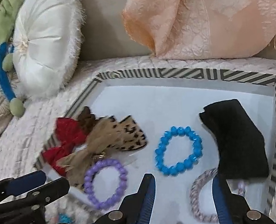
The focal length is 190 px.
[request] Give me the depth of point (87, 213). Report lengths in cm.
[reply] 21.3 centimeters or so.
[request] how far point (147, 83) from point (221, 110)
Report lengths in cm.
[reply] Approximately 16.5 centimeters.
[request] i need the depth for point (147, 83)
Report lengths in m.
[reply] Estimated at 0.330 meters.
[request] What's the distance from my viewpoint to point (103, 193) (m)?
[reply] It's roughly 0.223 meters from the lens.
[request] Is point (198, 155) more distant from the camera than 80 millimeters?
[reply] yep
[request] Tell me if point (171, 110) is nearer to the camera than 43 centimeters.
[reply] yep
